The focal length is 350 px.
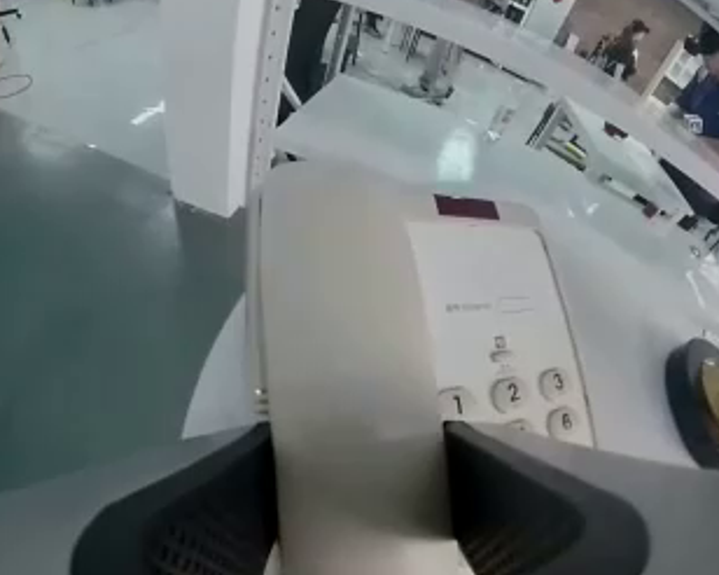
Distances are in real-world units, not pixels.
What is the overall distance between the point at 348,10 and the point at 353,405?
147.8 centimetres

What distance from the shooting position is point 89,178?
3.289 feet

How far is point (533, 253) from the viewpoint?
0.176 metres

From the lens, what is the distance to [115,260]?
2.834 feet

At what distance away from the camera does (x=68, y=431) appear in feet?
1.965

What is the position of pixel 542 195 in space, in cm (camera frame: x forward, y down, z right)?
(107.6, -30.2, 61.5)

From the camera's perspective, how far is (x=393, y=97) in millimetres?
1261

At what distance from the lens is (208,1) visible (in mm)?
571

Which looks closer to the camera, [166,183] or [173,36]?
[173,36]

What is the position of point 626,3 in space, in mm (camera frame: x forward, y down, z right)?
(3339, -3927, 3826)

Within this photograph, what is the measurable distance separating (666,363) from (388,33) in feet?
15.402

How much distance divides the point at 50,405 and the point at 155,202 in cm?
68.2

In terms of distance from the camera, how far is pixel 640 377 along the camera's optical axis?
237 mm

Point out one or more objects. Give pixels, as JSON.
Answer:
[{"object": "white handset", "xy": [341, 344]}]

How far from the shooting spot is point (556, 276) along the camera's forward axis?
17.5 centimetres

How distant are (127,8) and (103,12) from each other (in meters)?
0.306

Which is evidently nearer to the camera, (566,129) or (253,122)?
(253,122)

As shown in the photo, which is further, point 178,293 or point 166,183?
point 166,183
